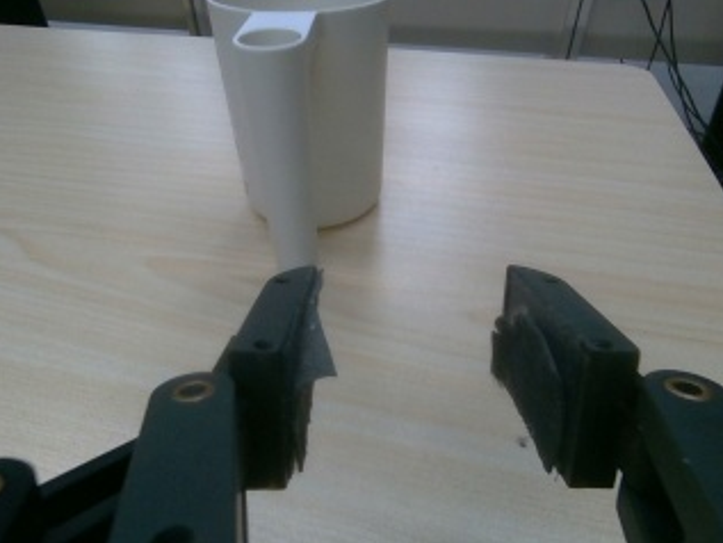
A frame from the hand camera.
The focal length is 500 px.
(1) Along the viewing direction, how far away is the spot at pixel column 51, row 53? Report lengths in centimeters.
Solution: 47.6 centimeters
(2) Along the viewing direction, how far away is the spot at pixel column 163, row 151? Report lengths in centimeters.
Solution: 31.3 centimeters
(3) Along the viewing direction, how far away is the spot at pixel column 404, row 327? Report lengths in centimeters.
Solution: 19.1 centimeters
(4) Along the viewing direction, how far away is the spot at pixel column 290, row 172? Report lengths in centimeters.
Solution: 17.7 centimeters
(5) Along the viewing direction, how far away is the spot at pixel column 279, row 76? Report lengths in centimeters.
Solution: 15.3 centimeters
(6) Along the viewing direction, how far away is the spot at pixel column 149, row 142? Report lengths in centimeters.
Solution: 32.3 centimeters
